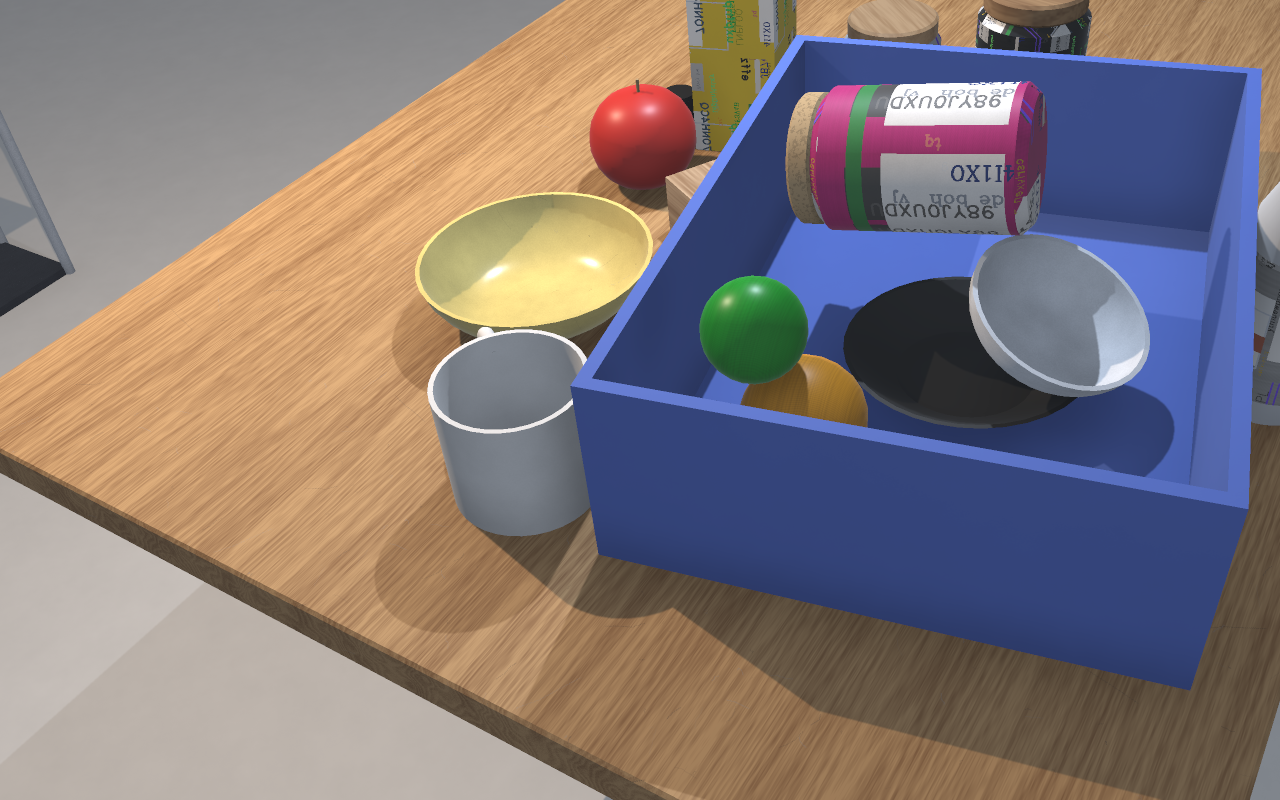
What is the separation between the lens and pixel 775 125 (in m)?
0.829

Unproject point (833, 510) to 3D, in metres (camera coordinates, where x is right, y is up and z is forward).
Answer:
(0.092, -0.052, 0.583)

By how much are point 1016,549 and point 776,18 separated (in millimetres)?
507

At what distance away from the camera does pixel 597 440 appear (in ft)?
2.011

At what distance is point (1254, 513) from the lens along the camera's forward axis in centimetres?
65.1

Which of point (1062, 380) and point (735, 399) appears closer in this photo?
point (1062, 380)

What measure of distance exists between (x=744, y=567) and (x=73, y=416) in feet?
1.530

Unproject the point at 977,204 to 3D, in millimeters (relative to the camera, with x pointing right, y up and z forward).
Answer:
(188, 109, 686)

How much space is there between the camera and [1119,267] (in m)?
0.822

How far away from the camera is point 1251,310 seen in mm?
591

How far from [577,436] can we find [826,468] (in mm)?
155

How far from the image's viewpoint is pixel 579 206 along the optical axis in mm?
883

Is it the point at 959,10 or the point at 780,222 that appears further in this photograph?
the point at 959,10

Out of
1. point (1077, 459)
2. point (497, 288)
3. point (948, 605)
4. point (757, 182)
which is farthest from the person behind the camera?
point (497, 288)

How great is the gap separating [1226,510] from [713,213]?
0.342 metres

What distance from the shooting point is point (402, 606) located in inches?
25.86

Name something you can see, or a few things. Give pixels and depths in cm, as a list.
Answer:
- plate [937, 360]: 76.0 cm
- bowl [1057, 316]: 72.8 cm

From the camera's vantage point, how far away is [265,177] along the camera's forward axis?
2.450 m
